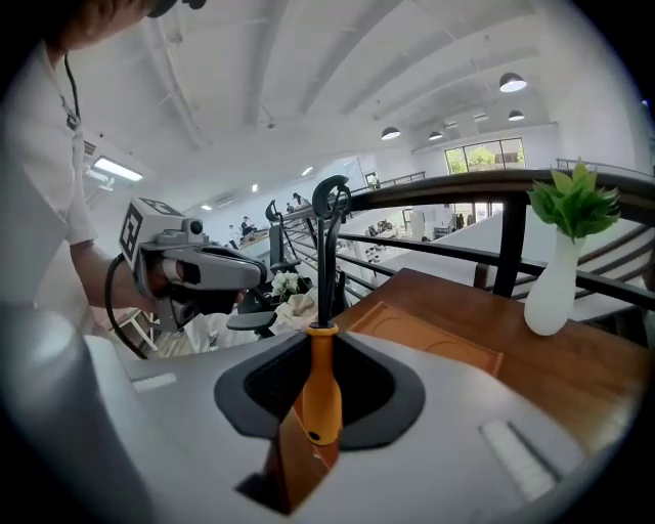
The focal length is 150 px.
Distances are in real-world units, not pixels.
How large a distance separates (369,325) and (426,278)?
28.9cm

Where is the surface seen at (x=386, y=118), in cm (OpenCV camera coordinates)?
(213.5, -476.5, 401.7)

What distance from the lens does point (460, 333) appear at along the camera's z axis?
248 millimetres

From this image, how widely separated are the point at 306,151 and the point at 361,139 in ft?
6.603

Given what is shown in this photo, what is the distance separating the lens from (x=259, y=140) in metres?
3.441

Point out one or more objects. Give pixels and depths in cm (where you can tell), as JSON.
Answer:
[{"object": "container", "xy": [431, 335], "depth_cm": 22.0}, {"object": "orange-handled screwdriver", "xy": [319, 394]}]

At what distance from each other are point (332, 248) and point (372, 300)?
205 millimetres

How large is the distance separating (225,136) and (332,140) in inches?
123.10

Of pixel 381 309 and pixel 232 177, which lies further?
pixel 232 177

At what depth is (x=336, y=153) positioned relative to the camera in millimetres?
4681

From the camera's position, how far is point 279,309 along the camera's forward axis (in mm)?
921

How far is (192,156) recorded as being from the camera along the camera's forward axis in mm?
2774

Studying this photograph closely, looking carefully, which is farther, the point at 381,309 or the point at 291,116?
the point at 291,116

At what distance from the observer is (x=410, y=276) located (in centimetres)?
48.6

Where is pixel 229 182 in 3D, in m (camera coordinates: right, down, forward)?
(-2.795, -2.231, 3.942)

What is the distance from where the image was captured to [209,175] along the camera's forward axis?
3.434 m

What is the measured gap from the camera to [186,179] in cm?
312.4

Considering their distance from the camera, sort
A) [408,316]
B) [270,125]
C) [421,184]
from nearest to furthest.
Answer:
1. [408,316]
2. [421,184]
3. [270,125]
